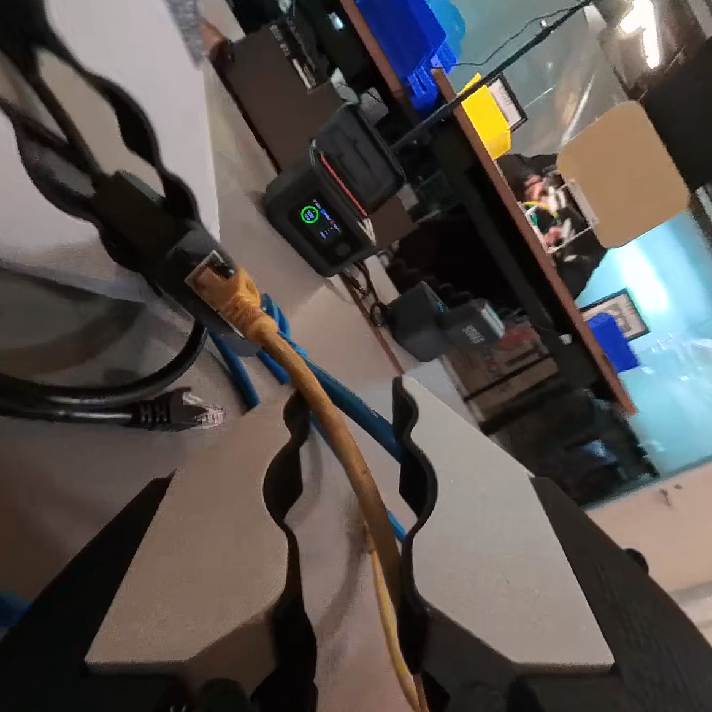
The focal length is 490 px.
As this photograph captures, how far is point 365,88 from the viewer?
1757mm

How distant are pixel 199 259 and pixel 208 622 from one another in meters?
0.11

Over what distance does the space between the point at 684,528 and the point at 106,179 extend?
14.910 feet

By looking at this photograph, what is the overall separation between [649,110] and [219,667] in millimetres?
1732

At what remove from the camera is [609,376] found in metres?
1.54

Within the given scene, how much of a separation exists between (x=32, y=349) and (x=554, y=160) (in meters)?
2.27

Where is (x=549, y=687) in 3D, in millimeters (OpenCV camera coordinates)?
(24, 41, 56)

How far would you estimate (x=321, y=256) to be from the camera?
15.41 inches

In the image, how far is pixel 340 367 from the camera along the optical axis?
1.124ft

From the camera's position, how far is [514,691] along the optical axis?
0.06m

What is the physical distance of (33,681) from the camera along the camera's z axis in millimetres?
56

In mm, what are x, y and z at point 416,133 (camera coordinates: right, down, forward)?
(175, -637, 1574)

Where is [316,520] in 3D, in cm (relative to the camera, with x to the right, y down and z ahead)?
(-1.8, 7.7, 21.9)

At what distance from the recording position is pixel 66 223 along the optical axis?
0.13 meters

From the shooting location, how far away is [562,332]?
166.1 cm

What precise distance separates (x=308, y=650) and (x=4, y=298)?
15.2cm

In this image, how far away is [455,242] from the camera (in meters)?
1.86

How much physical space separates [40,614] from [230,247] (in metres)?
0.25
